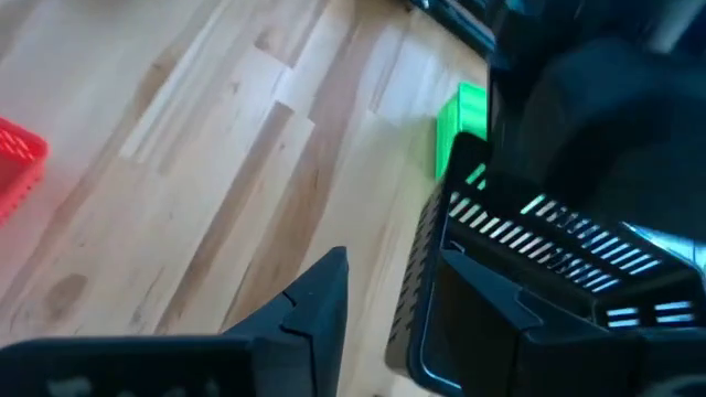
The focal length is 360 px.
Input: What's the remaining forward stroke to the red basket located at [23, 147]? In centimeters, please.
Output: 12.9 centimeters or so.
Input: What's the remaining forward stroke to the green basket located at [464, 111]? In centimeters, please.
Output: 32.7 centimeters or so.
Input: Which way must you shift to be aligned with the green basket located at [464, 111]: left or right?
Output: I'm going with right.
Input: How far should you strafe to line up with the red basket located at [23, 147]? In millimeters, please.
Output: 227 millimeters to the left, roughly.
